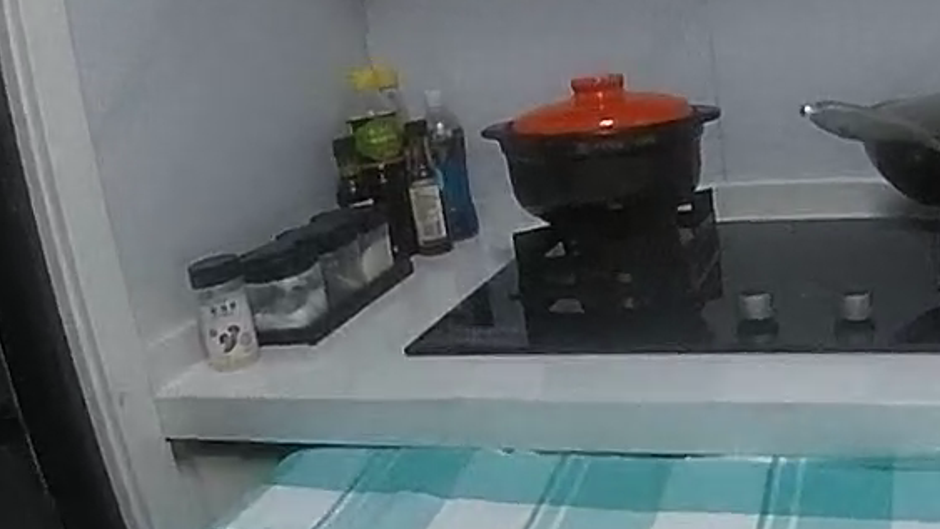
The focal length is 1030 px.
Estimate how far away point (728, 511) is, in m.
0.728
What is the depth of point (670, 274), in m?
1.022
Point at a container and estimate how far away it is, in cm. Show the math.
Pixel: (214, 279)
Opposite edges: (214, 255), (233, 366)
Apparent span = sqrt((233 - 214)**2 + (366 - 255)**2) = 113 px
Real span ~ 11.3 cm
Distance from the camera = focal length * real span / apparent span = 1030 * 11.3 / 113 = 103.0 cm
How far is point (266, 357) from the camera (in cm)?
103.1
